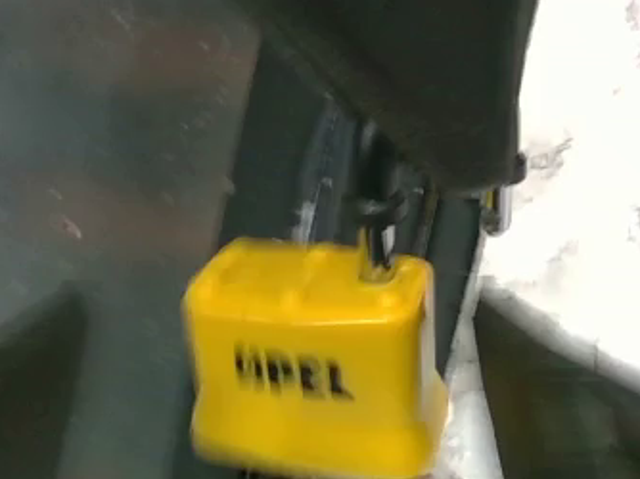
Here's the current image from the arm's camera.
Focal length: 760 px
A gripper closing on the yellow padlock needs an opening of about 4.4 centimetres.
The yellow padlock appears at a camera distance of 12.9 centimetres.
